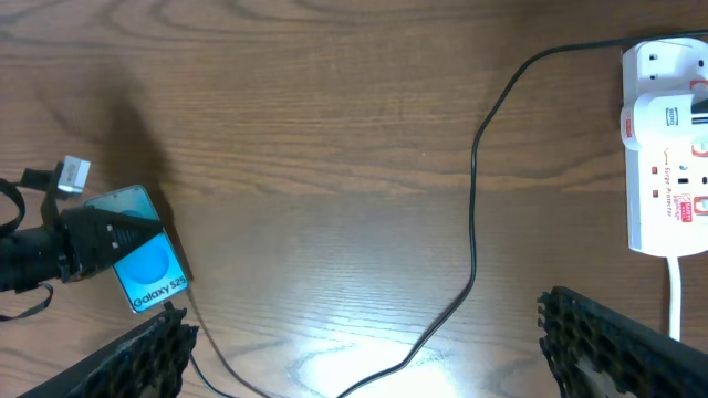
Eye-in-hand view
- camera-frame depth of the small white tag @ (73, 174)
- 38.8 cm.
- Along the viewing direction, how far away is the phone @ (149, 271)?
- 43.4 cm.
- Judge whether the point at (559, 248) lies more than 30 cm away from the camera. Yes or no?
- Yes.
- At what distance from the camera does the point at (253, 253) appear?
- 45.3 cm.
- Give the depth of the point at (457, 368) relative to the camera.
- 40.0 cm.
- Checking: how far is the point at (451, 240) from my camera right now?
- 40.1 cm.
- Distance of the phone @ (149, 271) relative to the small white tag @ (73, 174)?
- 13.7 cm.
